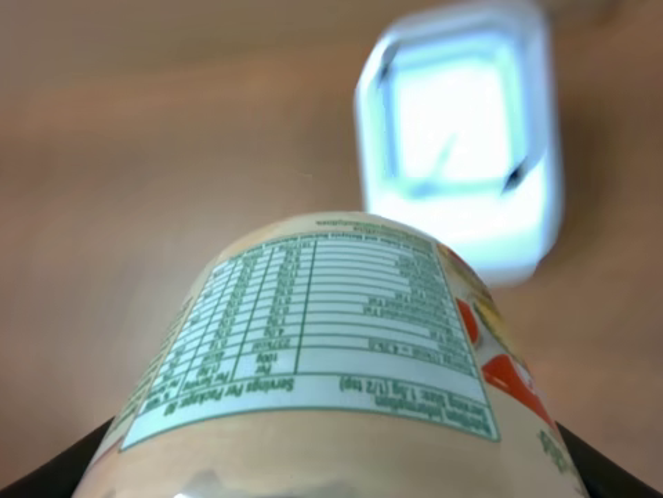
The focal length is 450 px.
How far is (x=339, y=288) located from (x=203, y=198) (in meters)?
0.317

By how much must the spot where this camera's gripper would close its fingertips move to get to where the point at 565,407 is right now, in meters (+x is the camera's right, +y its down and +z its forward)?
(0.128, 0.052, 0.148)

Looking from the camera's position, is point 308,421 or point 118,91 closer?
point 308,421

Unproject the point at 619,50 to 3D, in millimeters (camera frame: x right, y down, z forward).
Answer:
(194, -134, 298)

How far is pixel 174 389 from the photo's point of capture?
0.215ft

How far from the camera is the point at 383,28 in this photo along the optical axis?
0.347 metres

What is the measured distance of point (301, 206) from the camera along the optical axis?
0.337 m

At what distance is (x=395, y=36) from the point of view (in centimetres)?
24.9

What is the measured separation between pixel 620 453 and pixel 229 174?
318mm

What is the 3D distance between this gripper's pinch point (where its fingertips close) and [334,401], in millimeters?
42

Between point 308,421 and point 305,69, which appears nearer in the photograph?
point 308,421

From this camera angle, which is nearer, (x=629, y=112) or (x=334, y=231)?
(x=334, y=231)

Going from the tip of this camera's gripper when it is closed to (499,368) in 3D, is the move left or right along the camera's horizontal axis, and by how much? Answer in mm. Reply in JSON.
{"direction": "right", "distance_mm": 26}

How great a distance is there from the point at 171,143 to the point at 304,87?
130 millimetres

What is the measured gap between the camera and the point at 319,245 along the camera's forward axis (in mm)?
84

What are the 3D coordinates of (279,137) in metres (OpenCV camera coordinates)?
(-0.042, -0.090, 0.364)

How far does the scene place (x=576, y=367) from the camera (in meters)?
0.248

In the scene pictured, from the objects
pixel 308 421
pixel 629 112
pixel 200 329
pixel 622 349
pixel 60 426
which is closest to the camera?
pixel 308 421

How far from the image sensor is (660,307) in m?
0.244

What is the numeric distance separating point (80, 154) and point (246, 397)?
456 mm

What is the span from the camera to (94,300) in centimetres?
37.0

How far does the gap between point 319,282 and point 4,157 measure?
533mm

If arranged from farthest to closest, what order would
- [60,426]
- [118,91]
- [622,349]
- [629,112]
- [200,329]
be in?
1. [118,91]
2. [60,426]
3. [629,112]
4. [622,349]
5. [200,329]

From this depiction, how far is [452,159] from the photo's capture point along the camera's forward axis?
9.21 inches

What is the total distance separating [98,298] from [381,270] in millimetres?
356

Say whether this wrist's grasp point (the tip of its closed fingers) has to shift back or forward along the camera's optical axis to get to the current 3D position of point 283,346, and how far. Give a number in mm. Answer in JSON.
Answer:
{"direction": "back", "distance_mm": 30}

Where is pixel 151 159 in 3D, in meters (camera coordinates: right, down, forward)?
(-0.162, -0.080, 0.402)
